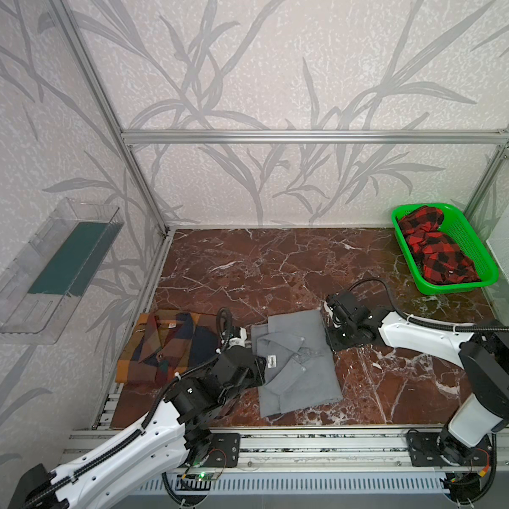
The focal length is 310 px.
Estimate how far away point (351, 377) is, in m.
0.873
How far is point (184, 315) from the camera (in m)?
0.939
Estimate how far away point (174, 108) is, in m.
0.926
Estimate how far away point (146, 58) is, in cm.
81.7
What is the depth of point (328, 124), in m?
0.970
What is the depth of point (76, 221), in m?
0.810
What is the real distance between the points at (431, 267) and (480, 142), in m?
0.431
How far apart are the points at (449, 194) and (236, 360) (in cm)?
99.6
